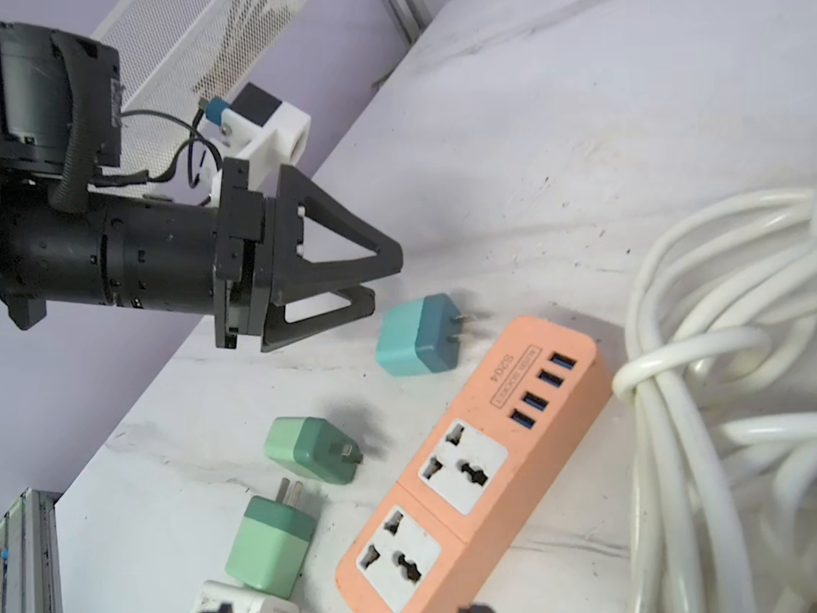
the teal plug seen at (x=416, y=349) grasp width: 4.9 centimeters
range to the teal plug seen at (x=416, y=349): 28.9 centimeters
